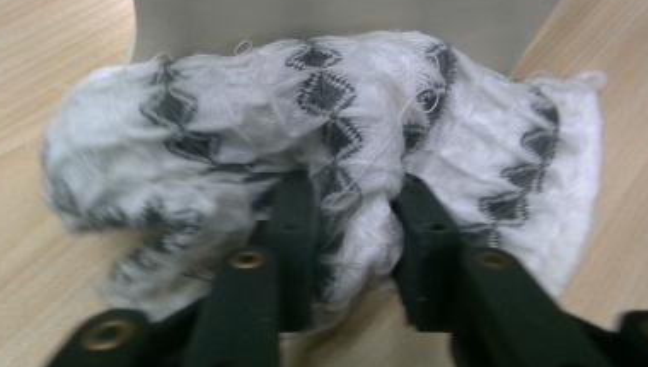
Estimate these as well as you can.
camera range to the surface at [573, 272] (cm)	9.9
depth reading for the surface at [642, 147] (cm)	13.2
depth at the surface at [447, 185] (cm)	9.9
viewer distance to the surface at [536, 200] (cm)	9.8
the surface at [444, 292] camera depth (cm)	7.3
depth to the surface at [546, 164] (cm)	10.2
distance from camera to the surface at [560, 267] (cm)	9.3
